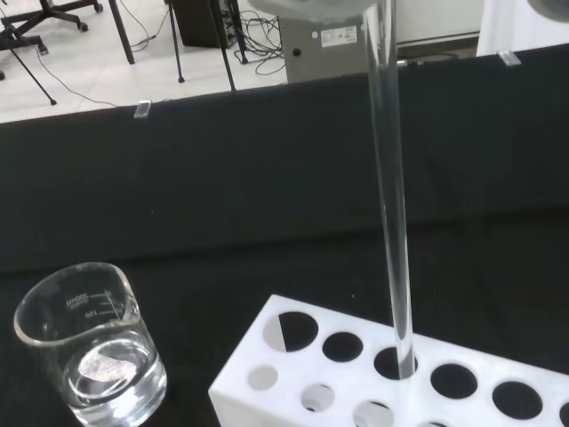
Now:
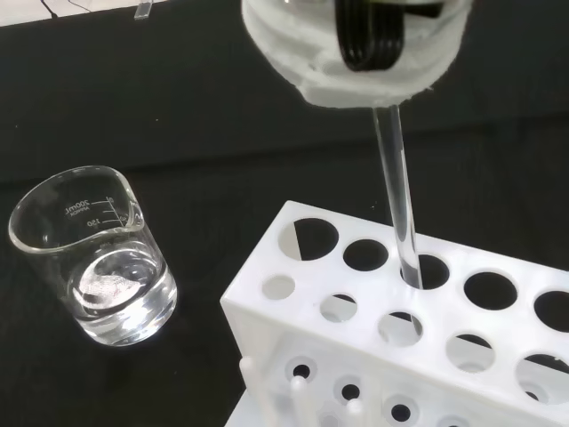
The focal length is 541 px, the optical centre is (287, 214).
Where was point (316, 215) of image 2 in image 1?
[298, 309]
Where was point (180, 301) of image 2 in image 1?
[169, 389]
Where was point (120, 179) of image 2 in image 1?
[119, 274]
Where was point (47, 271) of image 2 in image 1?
[46, 362]
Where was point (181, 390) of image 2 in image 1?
out of view
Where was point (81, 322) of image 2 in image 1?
[74, 409]
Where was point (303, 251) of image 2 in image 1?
[287, 341]
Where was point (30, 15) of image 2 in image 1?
[31, 102]
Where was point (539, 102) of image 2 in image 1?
[503, 200]
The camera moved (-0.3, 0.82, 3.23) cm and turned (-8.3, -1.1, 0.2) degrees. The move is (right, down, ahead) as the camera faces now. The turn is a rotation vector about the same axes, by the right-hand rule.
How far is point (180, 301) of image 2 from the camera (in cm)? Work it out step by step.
Same point in image 1: (169, 389)
Lens distortion: small
Without the rotation = (169, 389) rotated by (8.3, 1.1, -0.2) degrees = (184, 306)
Shift in y = 306 - 301 = 5 px, too small to triangulate
Estimated depth: about 36.9 cm
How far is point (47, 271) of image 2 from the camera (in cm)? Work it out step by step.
Same point in image 1: (46, 362)
Lens distortion: small
Without the rotation = (46, 362) rotated by (8.3, 1.1, -0.2) degrees = (65, 280)
Shift in x = 65 - 47 = 18 px
Pixels from centre = 65 - 287 = -222 px
Depth = (focal length * move right - pixels from centre * move ahead) / shift = (541 * (-0.3) - (-222) * 3.23) / 18 = (-162.3 - (-717.06)) / 18 = 554.76 / 18 = 30.8 cm
